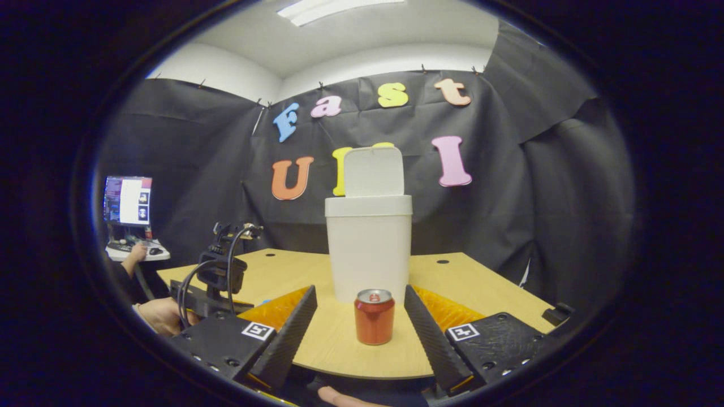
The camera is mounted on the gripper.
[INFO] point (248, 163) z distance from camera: 109.7 centimetres
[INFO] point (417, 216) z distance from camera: 83.2 centimetres
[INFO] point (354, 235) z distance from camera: 38.5 centimetres
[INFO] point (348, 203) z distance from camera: 38.5 centimetres
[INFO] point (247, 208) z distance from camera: 106.6 centimetres
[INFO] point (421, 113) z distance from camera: 85.1 centimetres
